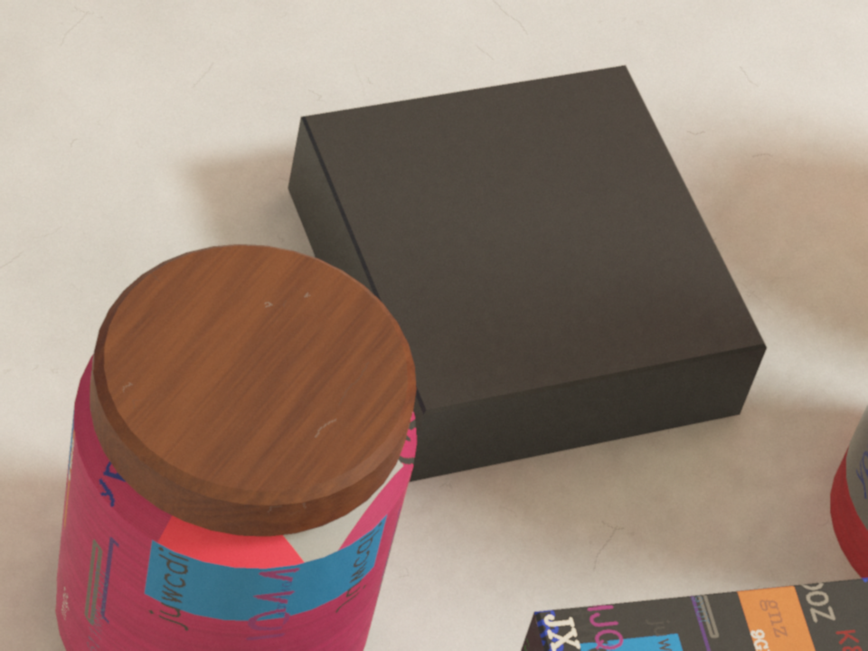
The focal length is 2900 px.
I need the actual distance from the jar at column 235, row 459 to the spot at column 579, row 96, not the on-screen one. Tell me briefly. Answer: Close to 20.0 centimeters.
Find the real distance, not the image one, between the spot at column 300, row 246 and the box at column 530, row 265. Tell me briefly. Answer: Best guess: 6.4 centimeters.
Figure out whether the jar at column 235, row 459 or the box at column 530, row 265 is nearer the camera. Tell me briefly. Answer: the jar
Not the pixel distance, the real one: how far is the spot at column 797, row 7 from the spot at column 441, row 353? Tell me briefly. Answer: Just about 18.8 centimeters.
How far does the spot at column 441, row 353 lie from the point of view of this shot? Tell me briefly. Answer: Maybe 67.0 centimeters.
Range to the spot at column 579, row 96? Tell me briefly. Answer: 72.6 centimeters, roughly.
